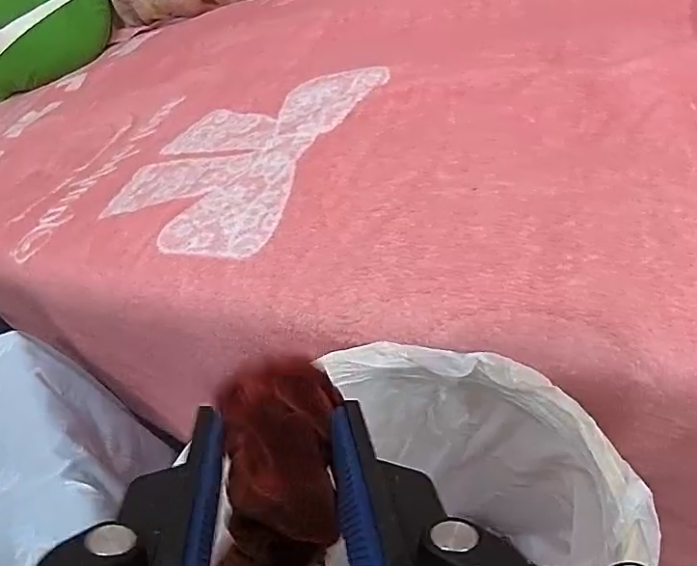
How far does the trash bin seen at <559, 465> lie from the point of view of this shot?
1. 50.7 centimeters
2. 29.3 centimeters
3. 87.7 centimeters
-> 2
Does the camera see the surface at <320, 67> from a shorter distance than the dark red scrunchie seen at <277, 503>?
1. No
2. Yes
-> 1
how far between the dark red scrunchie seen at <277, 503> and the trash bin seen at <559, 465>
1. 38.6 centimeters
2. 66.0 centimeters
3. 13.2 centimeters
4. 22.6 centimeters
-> 4
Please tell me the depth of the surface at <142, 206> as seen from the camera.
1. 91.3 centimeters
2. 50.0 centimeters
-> 2
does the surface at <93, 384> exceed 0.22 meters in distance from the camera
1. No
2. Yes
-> 2
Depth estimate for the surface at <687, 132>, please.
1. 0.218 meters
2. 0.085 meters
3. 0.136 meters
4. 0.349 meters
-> 4
